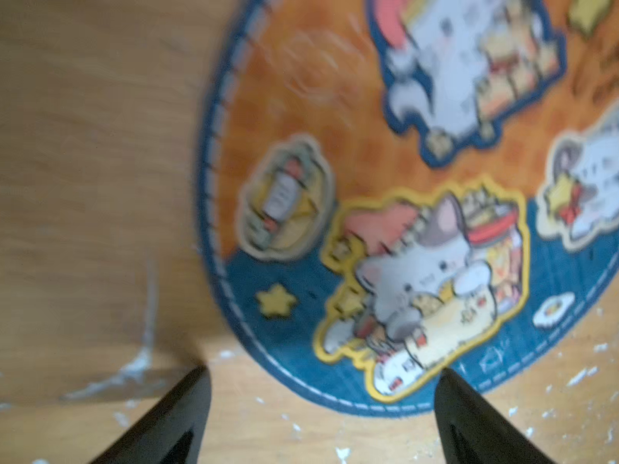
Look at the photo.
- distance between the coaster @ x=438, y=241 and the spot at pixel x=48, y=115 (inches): 4.7
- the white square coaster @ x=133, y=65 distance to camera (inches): not visible
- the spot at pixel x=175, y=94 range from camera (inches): 2.7
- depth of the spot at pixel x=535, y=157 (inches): 3.6
